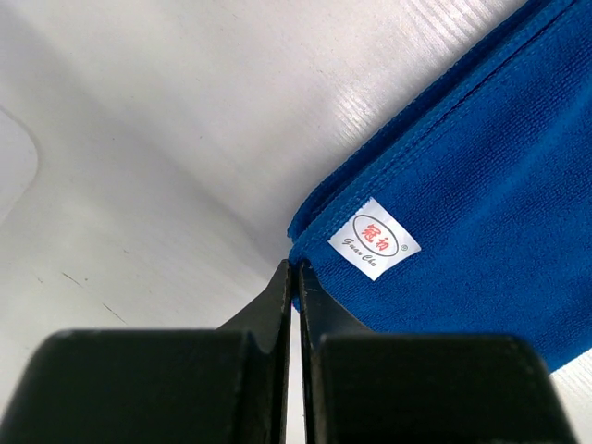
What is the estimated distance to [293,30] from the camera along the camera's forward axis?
0.134 metres

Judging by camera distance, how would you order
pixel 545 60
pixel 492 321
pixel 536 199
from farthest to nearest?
pixel 492 321 → pixel 536 199 → pixel 545 60

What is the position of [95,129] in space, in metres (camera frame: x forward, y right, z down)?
(0.147, -0.084, -0.037)

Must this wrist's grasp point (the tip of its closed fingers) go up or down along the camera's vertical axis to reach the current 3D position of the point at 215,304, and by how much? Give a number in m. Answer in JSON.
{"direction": "down", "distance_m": 0.025}

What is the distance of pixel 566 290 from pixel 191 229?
181mm

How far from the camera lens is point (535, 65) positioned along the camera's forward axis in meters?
0.131

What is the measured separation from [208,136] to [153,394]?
0.131 metres

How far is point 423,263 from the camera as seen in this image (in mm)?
161

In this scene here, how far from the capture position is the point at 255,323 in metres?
0.083

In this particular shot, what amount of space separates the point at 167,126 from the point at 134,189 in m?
0.033

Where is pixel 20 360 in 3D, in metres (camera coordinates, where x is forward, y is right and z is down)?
(0.191, -0.151, 0.077)

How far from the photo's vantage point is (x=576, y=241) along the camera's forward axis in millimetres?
158

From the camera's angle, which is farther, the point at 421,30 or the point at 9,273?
the point at 9,273

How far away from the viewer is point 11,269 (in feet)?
0.560

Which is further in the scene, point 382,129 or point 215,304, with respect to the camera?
point 215,304

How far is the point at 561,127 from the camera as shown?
0.137 meters

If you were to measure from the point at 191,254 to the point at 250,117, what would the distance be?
0.070 m

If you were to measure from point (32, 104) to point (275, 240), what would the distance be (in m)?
0.114

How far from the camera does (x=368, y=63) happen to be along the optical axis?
0.139 meters

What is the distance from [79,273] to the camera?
0.172m

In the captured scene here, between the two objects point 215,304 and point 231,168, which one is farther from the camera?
point 215,304

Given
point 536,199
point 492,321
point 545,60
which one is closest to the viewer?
point 545,60

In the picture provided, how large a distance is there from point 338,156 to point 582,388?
202 millimetres

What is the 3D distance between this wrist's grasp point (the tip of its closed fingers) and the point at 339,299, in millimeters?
32

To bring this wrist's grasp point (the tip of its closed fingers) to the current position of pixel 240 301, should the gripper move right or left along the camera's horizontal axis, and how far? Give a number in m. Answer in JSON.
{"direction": "left", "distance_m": 0.028}

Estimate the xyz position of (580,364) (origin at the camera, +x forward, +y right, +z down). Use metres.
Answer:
(0.198, 0.159, 0.083)

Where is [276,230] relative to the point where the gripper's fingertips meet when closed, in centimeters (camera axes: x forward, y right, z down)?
(1.6, -0.9, -1.3)
